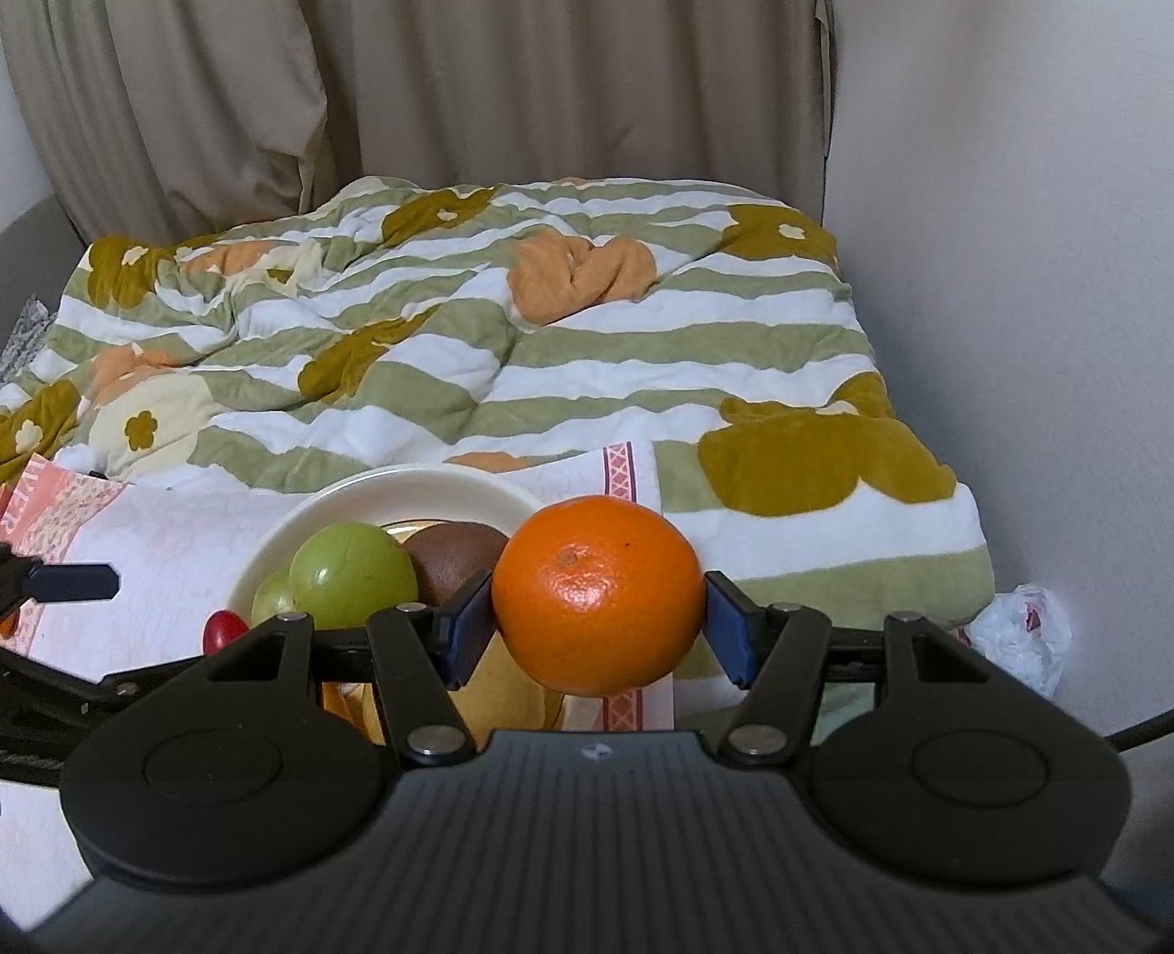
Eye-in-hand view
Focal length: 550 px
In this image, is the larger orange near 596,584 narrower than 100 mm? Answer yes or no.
Yes.
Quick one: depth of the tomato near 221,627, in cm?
20.3 cm.
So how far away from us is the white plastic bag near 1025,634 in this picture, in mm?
447 mm.
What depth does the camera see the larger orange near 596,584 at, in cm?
11.4 cm.
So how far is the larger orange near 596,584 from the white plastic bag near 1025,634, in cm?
61.2 cm.
